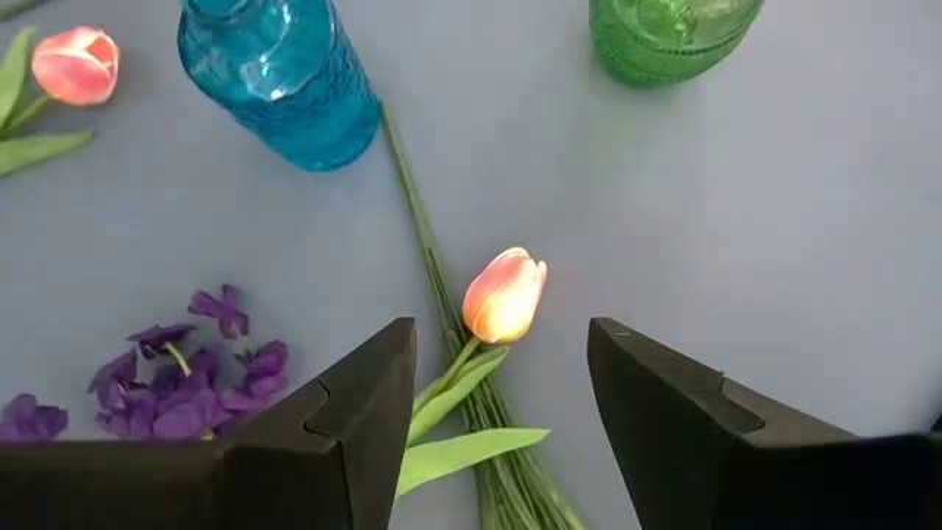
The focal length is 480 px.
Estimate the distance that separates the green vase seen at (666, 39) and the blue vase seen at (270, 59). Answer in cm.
16.0 centimetres

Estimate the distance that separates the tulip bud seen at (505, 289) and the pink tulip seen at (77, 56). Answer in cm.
23.6 centimetres

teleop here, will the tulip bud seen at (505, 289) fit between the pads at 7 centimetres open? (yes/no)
Yes

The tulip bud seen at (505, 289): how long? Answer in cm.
4.8 centimetres

